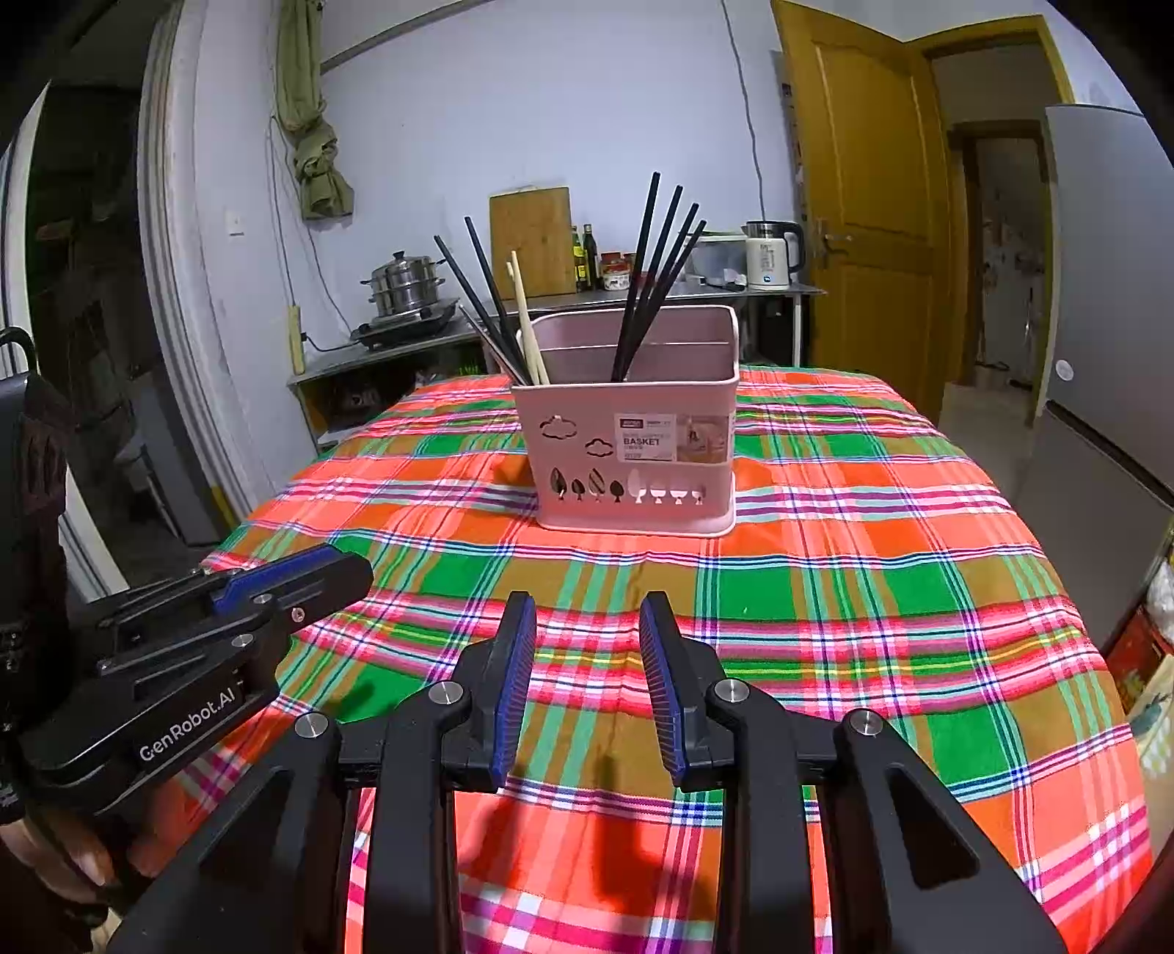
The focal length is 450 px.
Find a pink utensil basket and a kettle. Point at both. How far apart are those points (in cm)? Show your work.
Pink utensil basket: at (637, 455), depth ≈ 29.0 cm
Kettle: at (768, 253), depth ≈ 122.9 cm
Difference across the image ≈ 93.9 cm
Depth difference = 122.9 - 29.0 = 93.9 cm
Straight-line distance = √(difference across the image² + depth difference²) = √(93.9² + 93.9²) = 132.8 cm
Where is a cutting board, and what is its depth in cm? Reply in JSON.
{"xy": [532, 223], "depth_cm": 151.1}
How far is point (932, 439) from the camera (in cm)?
35.5
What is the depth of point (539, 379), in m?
0.316
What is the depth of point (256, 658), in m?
0.089
